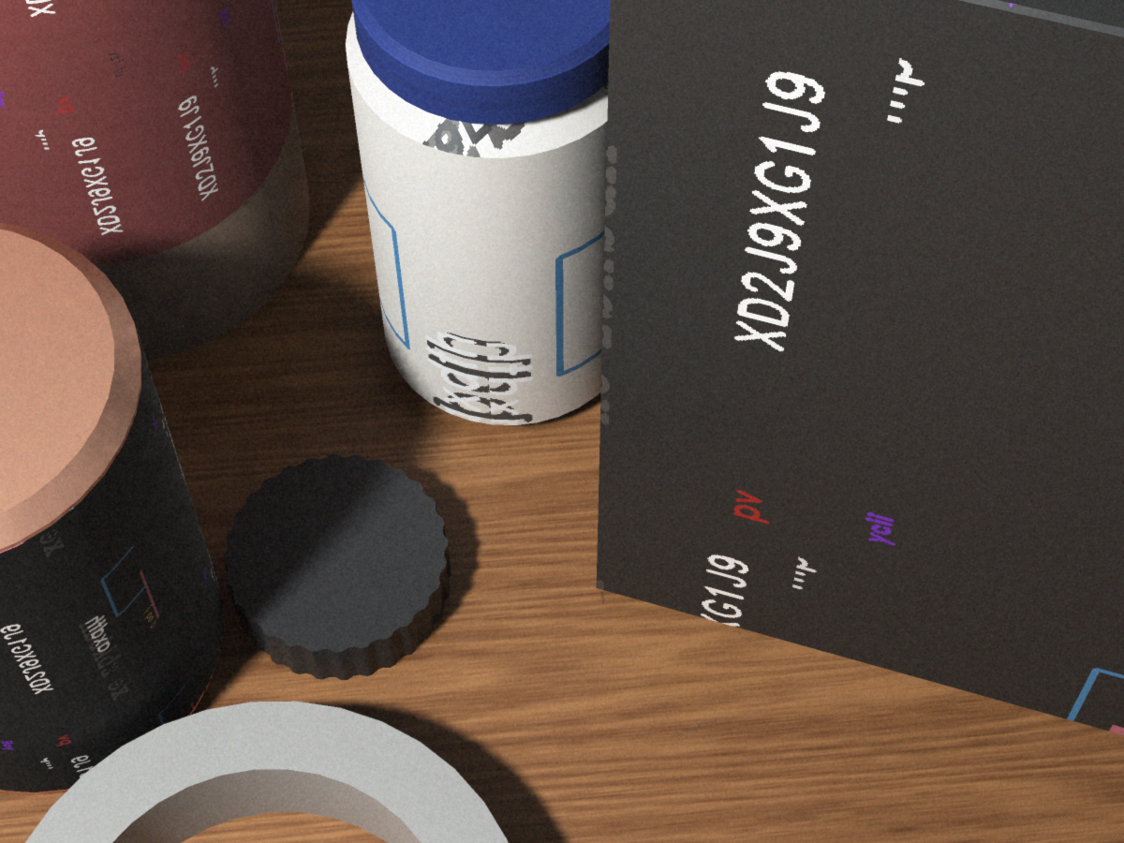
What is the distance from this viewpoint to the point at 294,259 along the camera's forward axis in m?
0.509

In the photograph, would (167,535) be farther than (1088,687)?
No

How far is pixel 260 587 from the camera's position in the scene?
0.448 m

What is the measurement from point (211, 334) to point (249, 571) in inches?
2.89

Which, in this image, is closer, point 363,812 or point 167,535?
point 167,535

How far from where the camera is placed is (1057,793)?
437mm

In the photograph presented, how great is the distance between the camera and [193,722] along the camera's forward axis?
421mm

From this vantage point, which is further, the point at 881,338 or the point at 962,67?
the point at 881,338

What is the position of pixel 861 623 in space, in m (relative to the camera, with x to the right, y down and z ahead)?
(0.064, 0.043, 0.438)

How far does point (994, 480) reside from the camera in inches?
14.79

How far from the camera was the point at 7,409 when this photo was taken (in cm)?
35.9

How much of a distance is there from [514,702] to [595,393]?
77 millimetres

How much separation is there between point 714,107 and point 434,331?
0.151 meters

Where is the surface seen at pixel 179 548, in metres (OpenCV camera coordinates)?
(-0.075, 0.025, 0.405)

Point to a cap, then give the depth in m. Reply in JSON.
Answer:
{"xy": [338, 567], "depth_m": 0.450}

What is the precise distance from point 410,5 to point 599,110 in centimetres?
4.2

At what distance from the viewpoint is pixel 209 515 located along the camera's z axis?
473 mm

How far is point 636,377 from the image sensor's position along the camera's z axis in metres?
0.384
